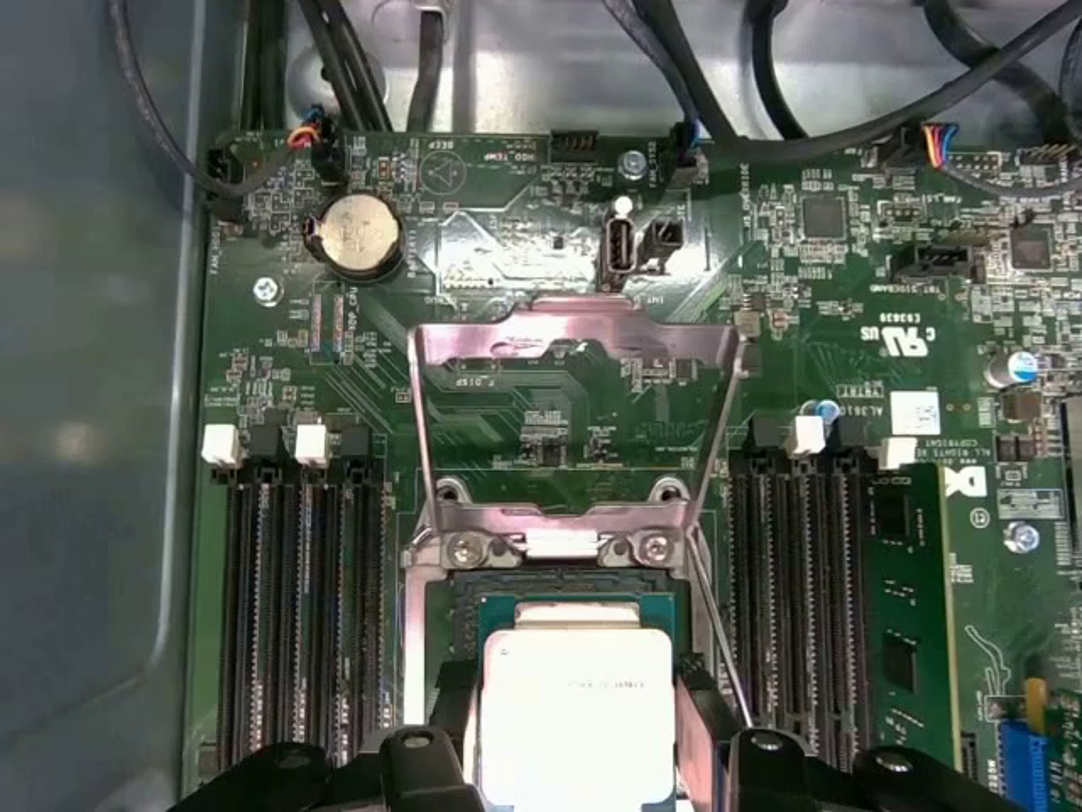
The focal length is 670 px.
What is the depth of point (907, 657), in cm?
14.9
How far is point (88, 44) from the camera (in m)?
0.13
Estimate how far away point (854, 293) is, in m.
0.18
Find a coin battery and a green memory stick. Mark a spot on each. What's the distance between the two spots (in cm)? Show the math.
Coin battery: at (359, 230), depth ≈ 16.8 cm
Green memory stick: at (896, 611), depth ≈ 15.3 cm
Difference across the image ≈ 15.7 cm
Depth difference = 16.8 - 15.3 = 1.5 cm
Straight-line distance = √(difference across the image² + depth difference²) = √(15.7² + 1.5²) = 15.8 cm
